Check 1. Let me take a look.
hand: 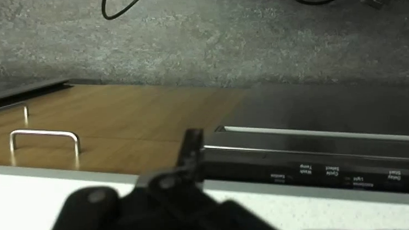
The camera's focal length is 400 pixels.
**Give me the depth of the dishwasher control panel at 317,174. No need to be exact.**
462 mm

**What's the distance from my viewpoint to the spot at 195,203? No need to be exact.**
106 mm

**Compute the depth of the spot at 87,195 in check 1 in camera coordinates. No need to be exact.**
110 mm

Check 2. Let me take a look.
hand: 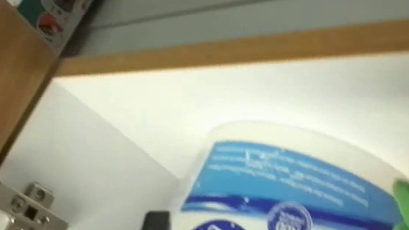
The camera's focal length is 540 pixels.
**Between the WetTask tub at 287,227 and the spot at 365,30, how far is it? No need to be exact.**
109 mm

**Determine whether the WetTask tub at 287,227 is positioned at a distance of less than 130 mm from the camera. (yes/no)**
No

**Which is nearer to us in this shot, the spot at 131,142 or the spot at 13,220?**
The spot at 13,220

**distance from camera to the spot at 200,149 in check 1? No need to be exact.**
141 mm

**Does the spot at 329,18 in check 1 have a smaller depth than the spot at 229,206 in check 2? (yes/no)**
No

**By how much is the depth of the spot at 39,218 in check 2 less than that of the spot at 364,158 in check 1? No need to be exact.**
88 mm

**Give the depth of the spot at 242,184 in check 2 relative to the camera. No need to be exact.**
301 mm

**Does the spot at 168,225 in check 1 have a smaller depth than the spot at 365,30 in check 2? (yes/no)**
Yes

